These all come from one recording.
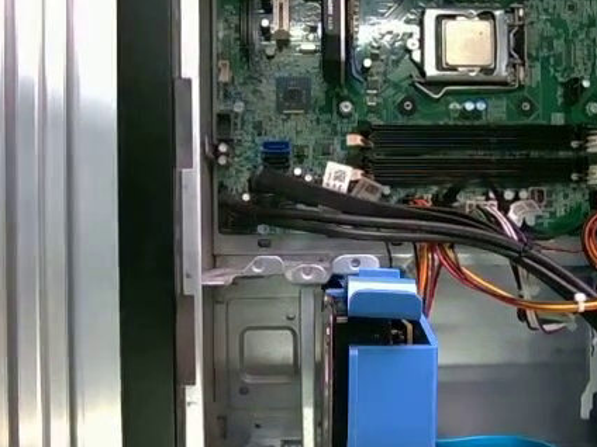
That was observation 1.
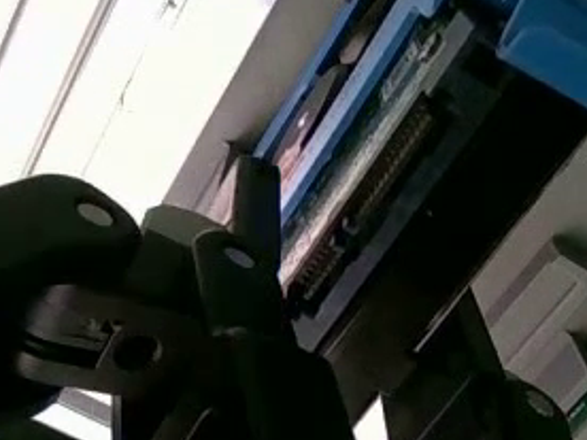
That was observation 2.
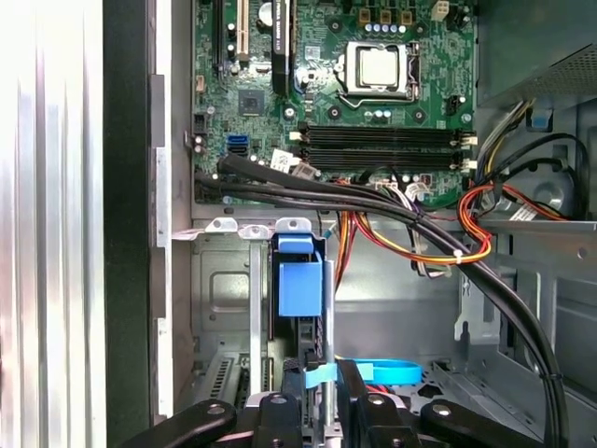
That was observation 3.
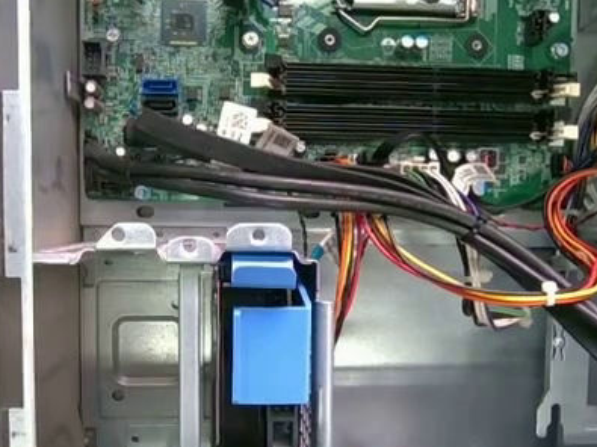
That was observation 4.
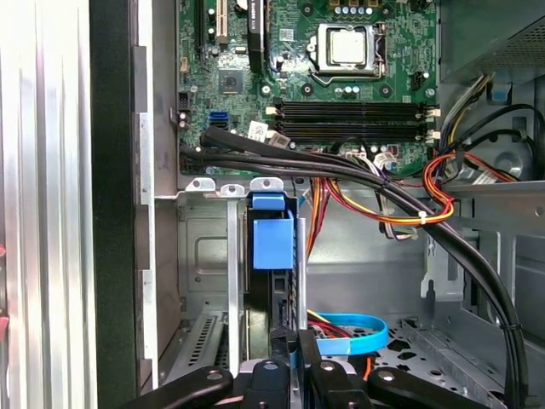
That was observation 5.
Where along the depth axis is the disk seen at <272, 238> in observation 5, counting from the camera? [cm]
~17.5cm
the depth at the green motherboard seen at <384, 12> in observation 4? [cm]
~30.2cm
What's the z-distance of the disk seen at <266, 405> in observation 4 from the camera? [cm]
~15.5cm
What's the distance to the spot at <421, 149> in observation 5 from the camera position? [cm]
~32.1cm
